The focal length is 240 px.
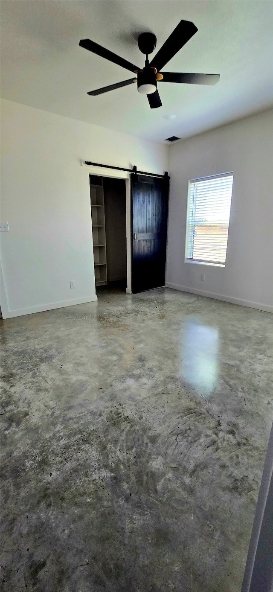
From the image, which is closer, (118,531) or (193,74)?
(118,531)

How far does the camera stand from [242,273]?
4.12m

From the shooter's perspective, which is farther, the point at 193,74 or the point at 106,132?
the point at 106,132

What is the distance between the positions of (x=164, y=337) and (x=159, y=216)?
305cm

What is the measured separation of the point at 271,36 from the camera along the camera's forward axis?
2088 millimetres

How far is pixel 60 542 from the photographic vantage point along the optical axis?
1.05m

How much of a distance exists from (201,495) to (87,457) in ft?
2.15

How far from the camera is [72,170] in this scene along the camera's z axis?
3855mm

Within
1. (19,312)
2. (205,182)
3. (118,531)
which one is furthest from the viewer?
(205,182)

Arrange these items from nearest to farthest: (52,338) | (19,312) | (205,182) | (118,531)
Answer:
(118,531)
(52,338)
(19,312)
(205,182)

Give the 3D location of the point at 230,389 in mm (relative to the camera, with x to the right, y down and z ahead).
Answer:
(780, 775, 2018)

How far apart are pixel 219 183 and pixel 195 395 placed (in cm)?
374

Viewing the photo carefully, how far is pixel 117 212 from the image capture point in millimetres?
5723

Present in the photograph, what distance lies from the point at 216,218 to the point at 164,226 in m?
1.21

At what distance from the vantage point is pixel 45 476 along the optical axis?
4.34ft

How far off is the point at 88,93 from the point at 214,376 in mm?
3004

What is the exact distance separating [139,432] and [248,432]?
715 mm

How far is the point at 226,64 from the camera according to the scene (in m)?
2.42

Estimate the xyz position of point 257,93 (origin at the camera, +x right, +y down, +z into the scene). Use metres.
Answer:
(1.48, -2.47, 2.96)

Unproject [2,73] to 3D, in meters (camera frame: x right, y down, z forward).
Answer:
(-1.42, -2.35, 2.56)

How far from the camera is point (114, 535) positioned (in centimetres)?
107

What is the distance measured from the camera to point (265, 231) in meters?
3.71
